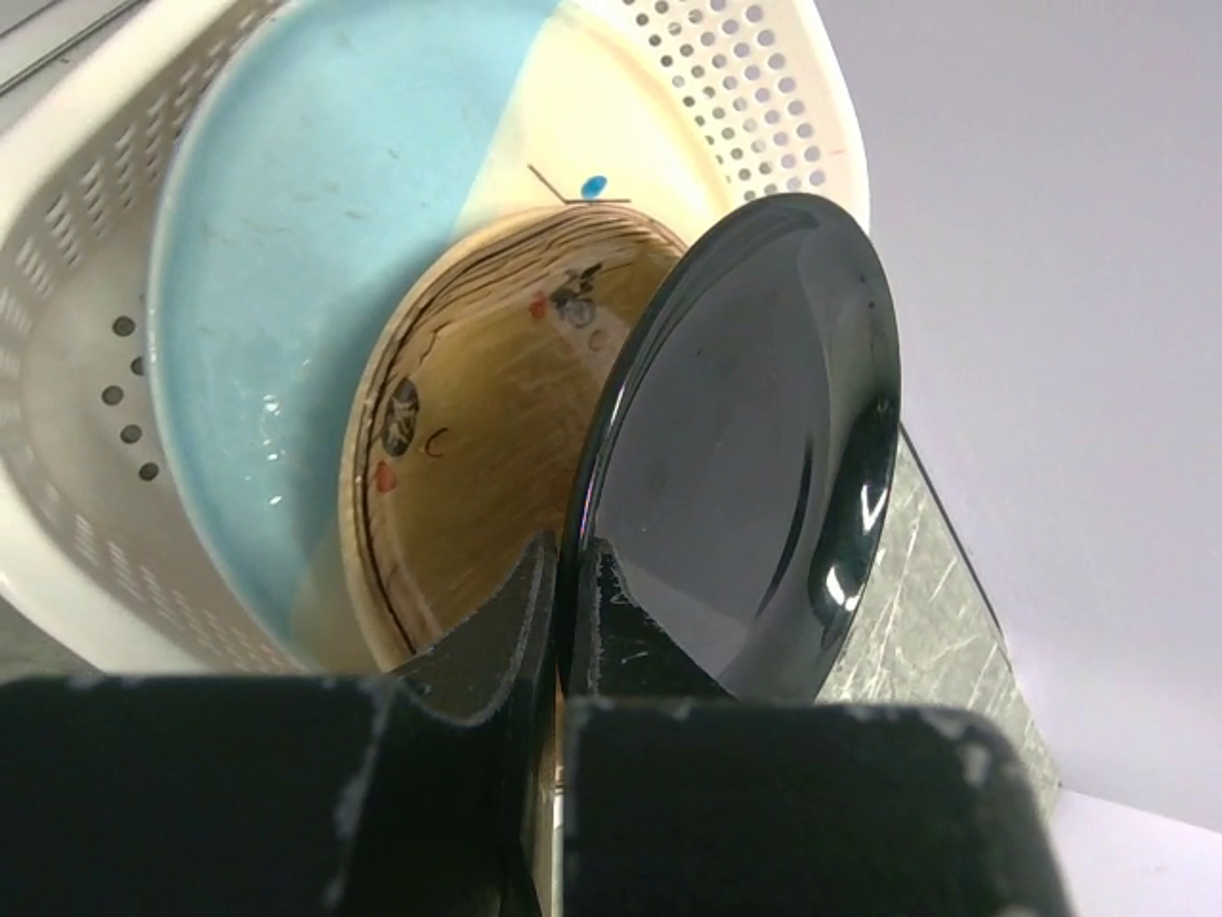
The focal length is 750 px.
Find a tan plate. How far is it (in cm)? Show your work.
Position in the image: (489, 363)
Edge pixels: (374, 652), (568, 208)
Span in the image = sqrt((568 - 374)**2 + (652 - 208)**2) = 485 px
Real span ~ 11.9 cm
Distance = focal length * real span / span in the image = 750 * 11.9 / 485 = 18.4 cm
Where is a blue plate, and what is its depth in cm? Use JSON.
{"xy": [329, 161], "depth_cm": 17.1}
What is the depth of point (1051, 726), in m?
0.859
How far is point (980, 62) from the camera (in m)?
0.362
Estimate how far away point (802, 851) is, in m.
0.030
